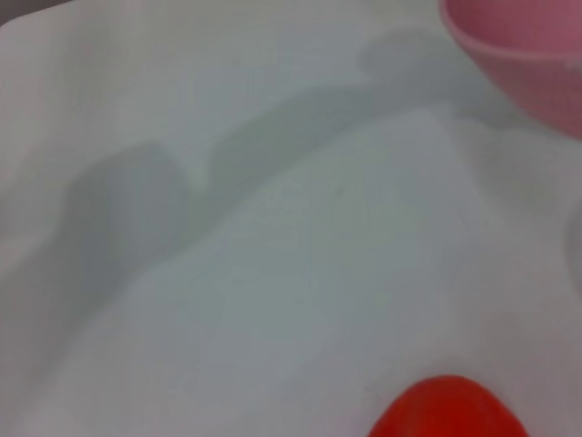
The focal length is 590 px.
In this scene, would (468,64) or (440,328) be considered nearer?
(440,328)

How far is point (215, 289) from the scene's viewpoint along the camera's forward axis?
1.134 ft

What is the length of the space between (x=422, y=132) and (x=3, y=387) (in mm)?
297

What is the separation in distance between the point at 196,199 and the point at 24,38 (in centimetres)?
31.3

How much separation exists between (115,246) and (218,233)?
6.9cm

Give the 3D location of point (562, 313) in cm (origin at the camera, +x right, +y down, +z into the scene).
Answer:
(13.6, 4.7, 29.6)

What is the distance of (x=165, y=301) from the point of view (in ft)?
1.140

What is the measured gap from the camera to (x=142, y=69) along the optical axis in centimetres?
50.8

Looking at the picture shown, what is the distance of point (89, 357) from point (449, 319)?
198 millimetres

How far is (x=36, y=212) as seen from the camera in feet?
1.373

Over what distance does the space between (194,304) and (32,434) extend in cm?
10.5

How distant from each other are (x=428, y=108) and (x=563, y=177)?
0.337ft

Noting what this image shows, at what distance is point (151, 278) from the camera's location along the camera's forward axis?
361 mm

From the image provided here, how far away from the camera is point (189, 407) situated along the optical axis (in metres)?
0.302

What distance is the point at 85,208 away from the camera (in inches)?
16.19

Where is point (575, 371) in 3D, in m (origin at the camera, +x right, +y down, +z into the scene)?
(0.133, 0.072, 0.277)

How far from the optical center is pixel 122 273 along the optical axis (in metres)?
0.367

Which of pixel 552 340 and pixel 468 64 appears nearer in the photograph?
pixel 552 340

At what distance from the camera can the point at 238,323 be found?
328mm

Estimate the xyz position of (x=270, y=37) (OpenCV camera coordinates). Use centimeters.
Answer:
(-1.7, -15.4, 50.3)
